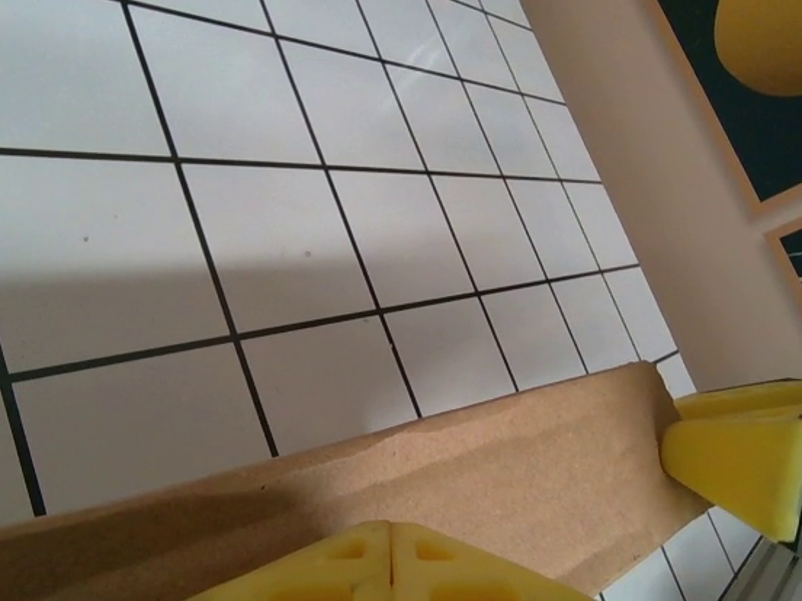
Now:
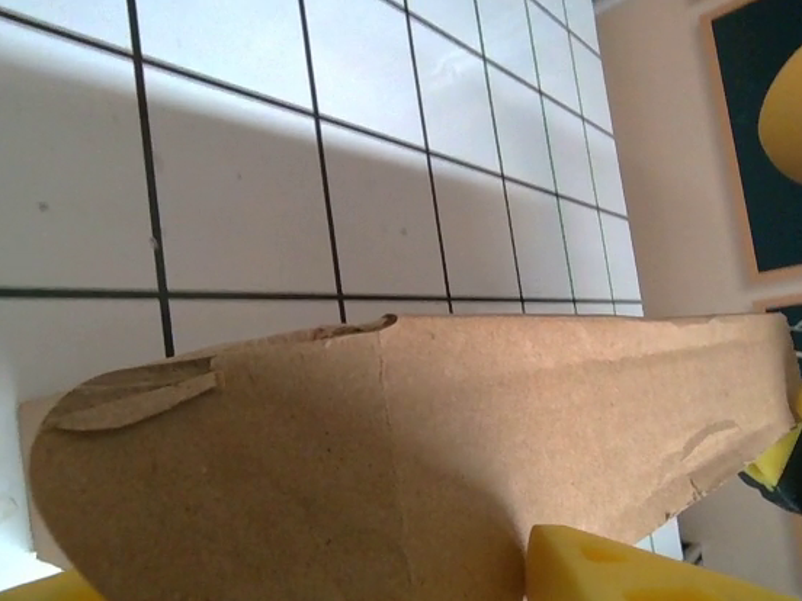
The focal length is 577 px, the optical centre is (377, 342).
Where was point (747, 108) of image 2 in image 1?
[699, 33]
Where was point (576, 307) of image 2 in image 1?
[552, 287]
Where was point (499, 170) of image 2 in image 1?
[422, 167]
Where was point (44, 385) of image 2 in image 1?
out of view
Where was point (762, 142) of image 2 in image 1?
[724, 65]
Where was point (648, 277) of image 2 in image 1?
[639, 234]
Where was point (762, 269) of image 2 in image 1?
[763, 197]
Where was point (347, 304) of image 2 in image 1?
[246, 342]
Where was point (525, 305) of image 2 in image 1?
[482, 301]
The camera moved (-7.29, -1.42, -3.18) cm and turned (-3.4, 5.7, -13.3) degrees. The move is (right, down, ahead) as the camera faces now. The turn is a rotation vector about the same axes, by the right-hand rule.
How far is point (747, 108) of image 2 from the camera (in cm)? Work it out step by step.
Same point in image 1: (699, 33)
Lens distortion: small
Without the rotation = (699, 33) rotated by (3.4, -5.7, 13.3) degrees = (699, 81)
Parallax in x = 699 − 747 = -48 px
Pixels from centre = 699 − 377 = 322 px
Depth = (focal length × move right − pixels from centre × move ahead) / parallax = (577 × (-7.29) − 322 × (-3.18)) / (-48) = (-4206.33 − (-1023.96)) / (-48) = -3182.37 / (-48) = 66.3 cm
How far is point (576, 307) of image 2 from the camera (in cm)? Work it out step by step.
Same point in image 1: (552, 287)
Lens distortion: small
Without the rotation = (552, 287) rotated by (3.4, -5.7, 13.3) degrees = (504, 289)
Parallax in x = 504 − 576 = -72 px
Pixels from centre = 504 − 377 = 127 px
Depth = (focal length × move right − pixels from centre × move ahead) / parallax = (577 × (-7.29) − 127 × (-3.18)) / (-72) = (-4206.33 − (-403.86)) / (-72) = -3802.47 / (-72) = 52.8 cm
